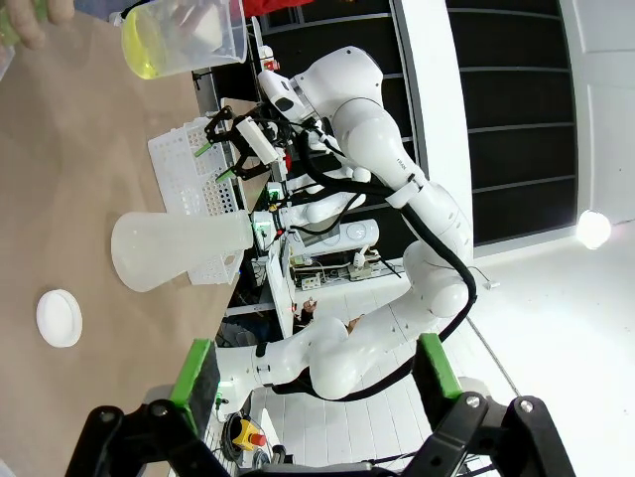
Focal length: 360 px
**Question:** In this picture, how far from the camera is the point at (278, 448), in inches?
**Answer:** approx. 42.6 in

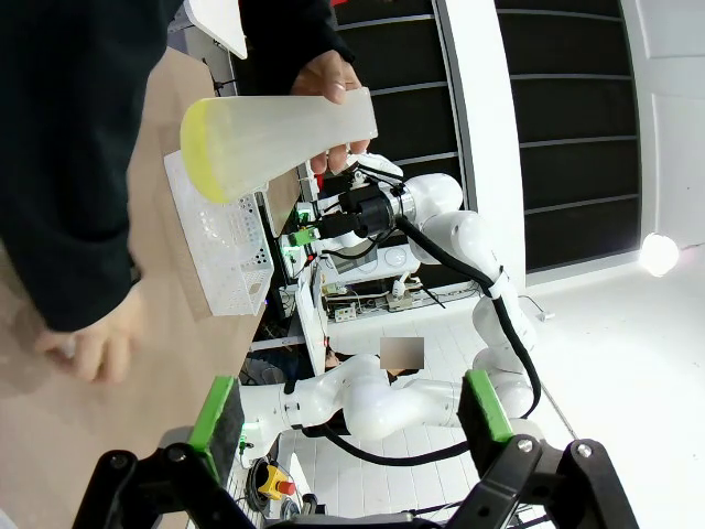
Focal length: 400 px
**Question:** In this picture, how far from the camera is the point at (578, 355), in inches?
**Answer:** approx. 141.1 in

